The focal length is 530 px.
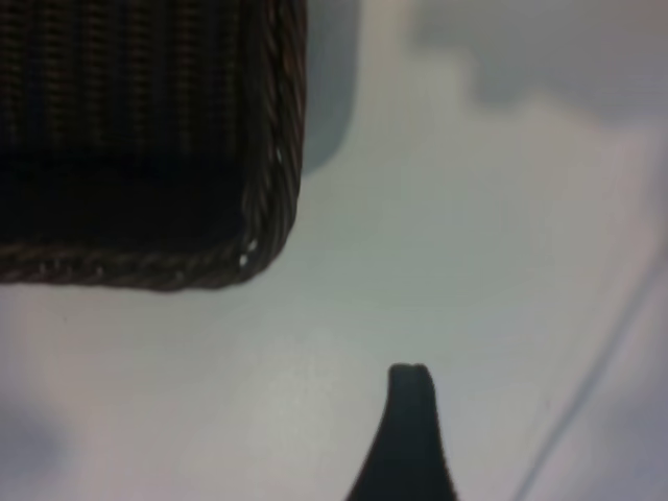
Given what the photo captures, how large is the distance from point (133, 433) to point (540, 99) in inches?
11.51

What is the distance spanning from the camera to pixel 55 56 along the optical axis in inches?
10.24

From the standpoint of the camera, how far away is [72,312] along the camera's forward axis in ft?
1.01

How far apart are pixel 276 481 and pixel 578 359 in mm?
185

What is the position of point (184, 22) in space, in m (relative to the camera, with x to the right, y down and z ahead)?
(-0.073, -0.103, 0.256)

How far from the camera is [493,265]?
0.29 metres

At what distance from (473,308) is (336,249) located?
8.1 centimetres

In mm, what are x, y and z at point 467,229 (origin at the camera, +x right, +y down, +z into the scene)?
(69, -5, 285)

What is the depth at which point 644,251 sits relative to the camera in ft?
0.92

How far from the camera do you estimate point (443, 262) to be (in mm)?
289

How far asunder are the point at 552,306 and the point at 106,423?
0.860 ft

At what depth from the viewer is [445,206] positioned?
0.28 meters

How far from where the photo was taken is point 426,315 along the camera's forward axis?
0.29 meters

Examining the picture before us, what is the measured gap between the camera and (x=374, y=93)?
0.910ft

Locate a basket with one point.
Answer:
[136, 125]
